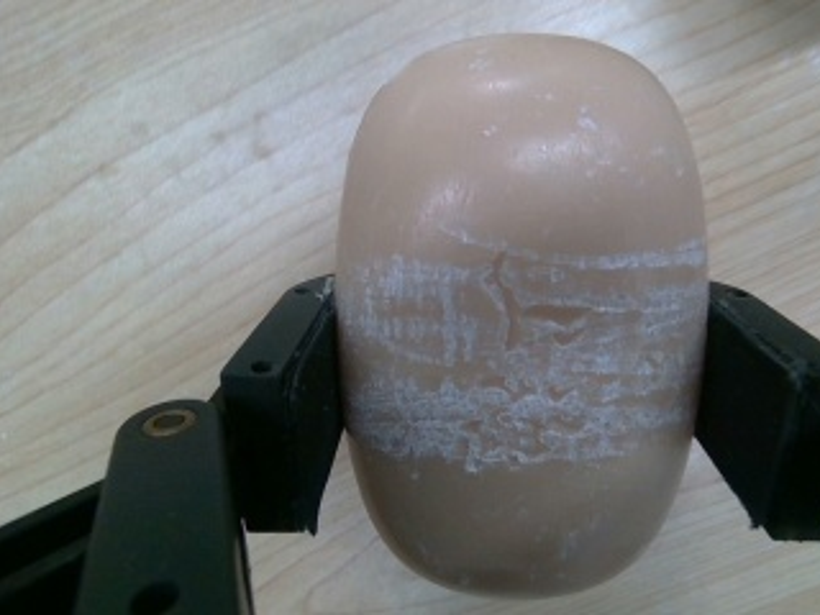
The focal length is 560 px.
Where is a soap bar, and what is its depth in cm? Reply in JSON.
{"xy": [521, 278], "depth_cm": 6.3}
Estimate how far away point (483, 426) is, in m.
0.07
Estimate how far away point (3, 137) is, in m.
0.12
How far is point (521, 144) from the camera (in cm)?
6.1
